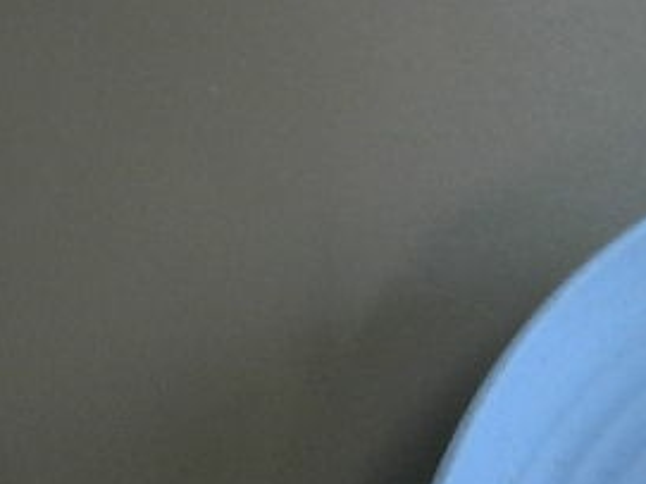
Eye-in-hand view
Q1. Farther one, pixel (542, 44) or pixel (108, 435)?
A1. Pixel (542, 44).

Q2. Estimate, in the real 3D scene, the distance from pixel (20, 180) to pixel (296, 387). Give it in millimeters.
A2. Approx. 65 millimeters.

Q3. whats closer to the camera pixel (60, 435) or pixel (449, 96)
A3. Pixel (60, 435).

Q4. Work out how far pixel (20, 180) is from the camera's viewpoint. Give it in millimeters.
A4. Approx. 211 millimeters.

Q5. What distance separates pixel (296, 387) from the camera? Give it in millimeters.
A5. Approx. 211 millimeters.

Q6. Tell me how far into the scene pixel (418, 292) sits, measured from the camera. Give it in millimeters.
A6. Approx. 221 millimeters.

